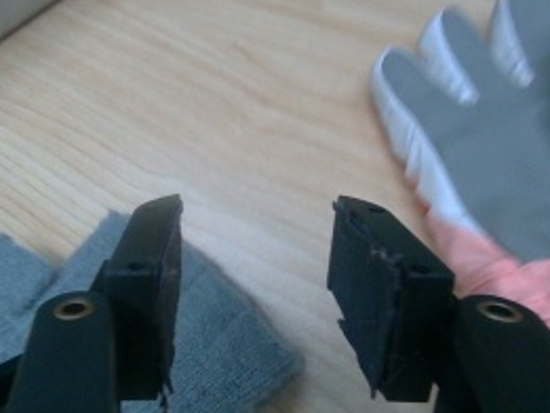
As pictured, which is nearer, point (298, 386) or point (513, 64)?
point (298, 386)

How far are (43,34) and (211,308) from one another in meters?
0.227

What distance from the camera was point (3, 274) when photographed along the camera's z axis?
0.539 feet

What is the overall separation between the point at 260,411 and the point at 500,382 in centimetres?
10.9

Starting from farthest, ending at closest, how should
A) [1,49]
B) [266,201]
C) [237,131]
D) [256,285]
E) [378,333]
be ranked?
1. [1,49]
2. [237,131]
3. [266,201]
4. [256,285]
5. [378,333]

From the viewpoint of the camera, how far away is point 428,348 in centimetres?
7.7

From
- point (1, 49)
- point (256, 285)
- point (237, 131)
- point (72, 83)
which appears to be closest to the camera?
point (256, 285)

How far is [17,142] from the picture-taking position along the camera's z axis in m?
0.224

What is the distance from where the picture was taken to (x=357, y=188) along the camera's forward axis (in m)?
0.204

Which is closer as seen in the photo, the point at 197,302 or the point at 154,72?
the point at 197,302

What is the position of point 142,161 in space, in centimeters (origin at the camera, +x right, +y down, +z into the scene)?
(-6.4, -2.2, 21.5)

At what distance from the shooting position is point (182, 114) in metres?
0.233

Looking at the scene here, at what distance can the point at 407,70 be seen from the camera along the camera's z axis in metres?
0.213

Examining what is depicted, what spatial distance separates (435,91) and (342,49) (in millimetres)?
75

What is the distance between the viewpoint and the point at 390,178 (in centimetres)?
20.6

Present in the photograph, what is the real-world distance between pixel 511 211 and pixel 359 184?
62 millimetres

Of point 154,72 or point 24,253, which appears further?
point 154,72

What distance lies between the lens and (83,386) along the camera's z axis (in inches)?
2.12

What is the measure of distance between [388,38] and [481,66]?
0.224ft

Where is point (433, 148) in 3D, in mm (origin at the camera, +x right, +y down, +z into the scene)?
(58, -21, 180)

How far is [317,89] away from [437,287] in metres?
0.182

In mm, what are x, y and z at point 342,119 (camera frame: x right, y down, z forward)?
(31, -42, 228)

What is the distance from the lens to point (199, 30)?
0.898ft
